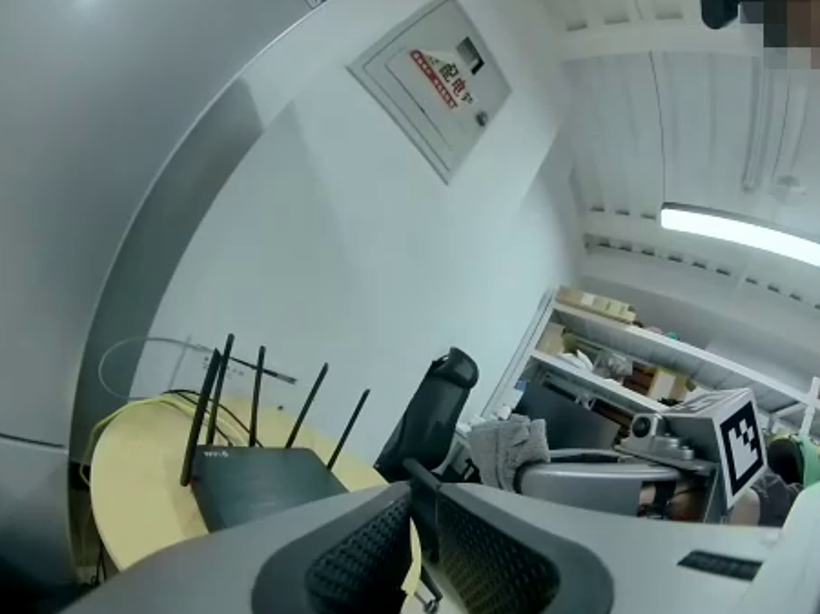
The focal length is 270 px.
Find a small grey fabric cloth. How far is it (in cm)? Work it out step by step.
Pixel: (511, 443)
Endpoints: (474, 463), (547, 444)
Size in pixels = √((547 - 474)² + (463 - 444)²) = 75 px
Physical size ≈ 4.8 cm
Distance = focal length × physical size / size in pixels = 270 × 4.8 / 75 = 17.3 cm
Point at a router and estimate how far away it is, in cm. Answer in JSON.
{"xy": [239, 481], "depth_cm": 33.0}
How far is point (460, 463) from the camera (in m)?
1.86
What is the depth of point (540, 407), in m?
1.69
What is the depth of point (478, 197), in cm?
99.3
